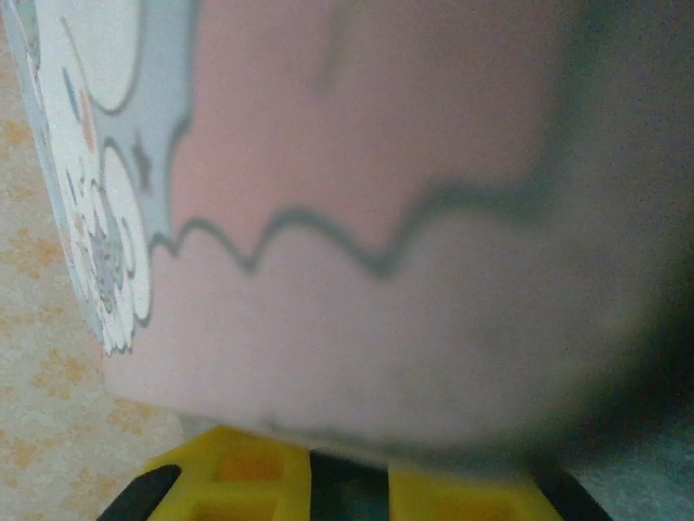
Query: I'd like to know which is nearer the camera: the spot at pixel (58,385) or the spot at pixel (187,457). Answer in a sentence.
Result: In this photo, of the spot at pixel (58,385) and the spot at pixel (187,457), the one closer to the camera is the spot at pixel (187,457).
Query: I'd like the distance from the camera to the spot at pixel (25,159). Measure in centimetres. Answer in a sentence.
Result: Relative to the camera, the spot at pixel (25,159) sits at a depth of 49.9 cm.
Query: How far into the scene is the spot at pixel (223,485), counting from the camera (centimetres)? Answer in a sentence.
Result: The camera's distance to the spot at pixel (223,485) comes out to 6.4 cm.
Query: How far away from the viewer does the spot at pixel (207,473) sit (centimetres)? Answer in a sentence.
Result: In this image, the depth of the spot at pixel (207,473) is roughly 6.6 cm.
Query: Distance from the spot at pixel (187,457) to the spot at pixel (58,385) (centimetres)? Answer in a sentence.
Result: Taking depth into account, the spot at pixel (58,385) and the spot at pixel (187,457) are 53.3 cm apart.
Query: What is the depth value of the spot at pixel (290,490) (centimetres)? Answer in a sentence.
Result: Measured from the camera, the spot at pixel (290,490) is 6.4 cm away.
